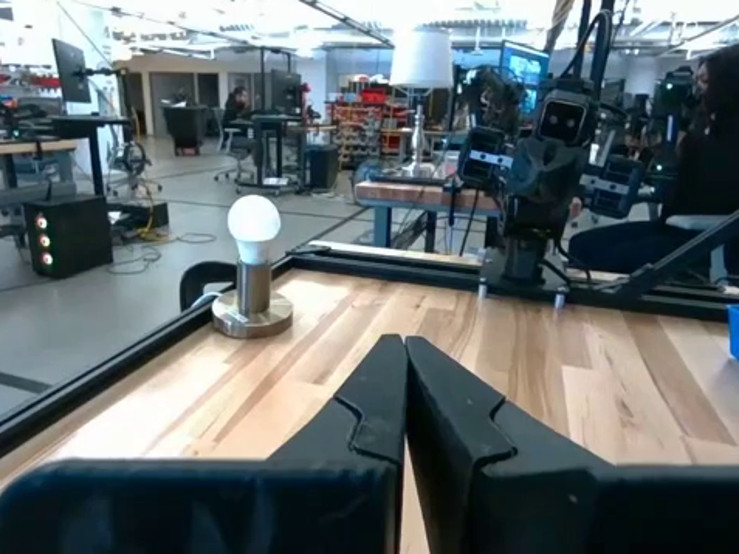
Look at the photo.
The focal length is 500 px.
As far as I can tell, point <690, 367> is 21.5 inches from the camera.
As far as I can tell, point <222, 82> is 204.6 inches from the camera.
As far as I can tell, point <529, 509> is 1.9 inches from the camera.
As far as I can tell, point <248, 409> is 17.4 inches from the camera.
As far as I can tell, point <716, 452> is 16.0 inches from the camera.
